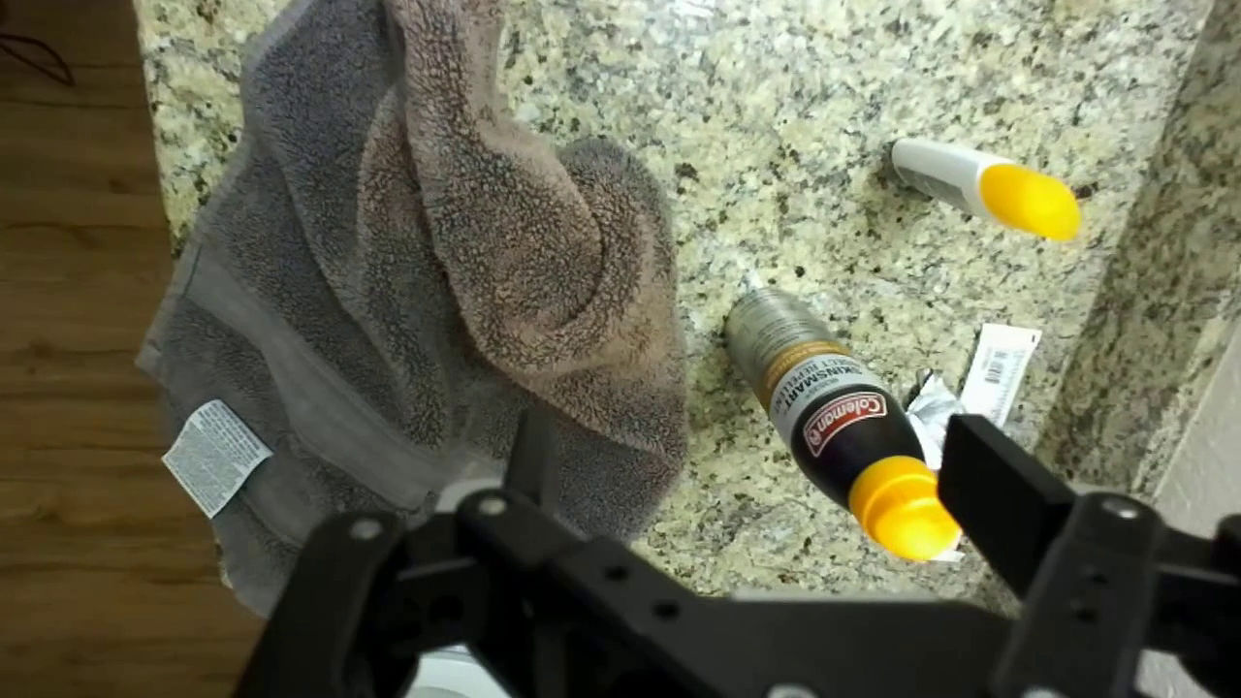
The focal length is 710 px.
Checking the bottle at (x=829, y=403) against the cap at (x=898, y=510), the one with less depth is the cap.
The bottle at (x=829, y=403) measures 4.9cm across.
